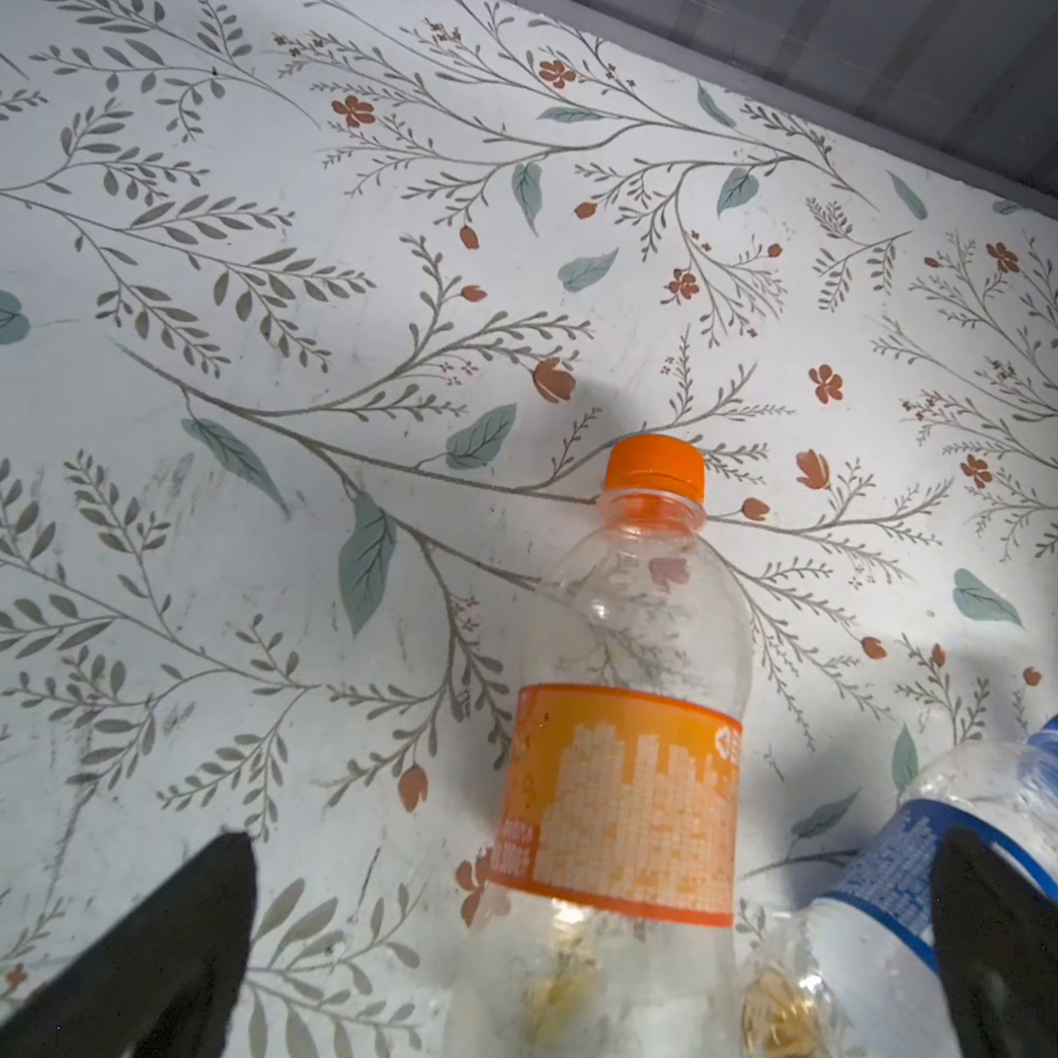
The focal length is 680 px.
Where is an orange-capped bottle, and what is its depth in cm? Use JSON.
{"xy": [565, 1018], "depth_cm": 17.6}
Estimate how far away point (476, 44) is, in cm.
29.3
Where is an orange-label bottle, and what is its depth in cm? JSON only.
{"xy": [620, 811], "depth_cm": 14.9}
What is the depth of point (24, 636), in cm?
17.3
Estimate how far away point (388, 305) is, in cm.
23.7
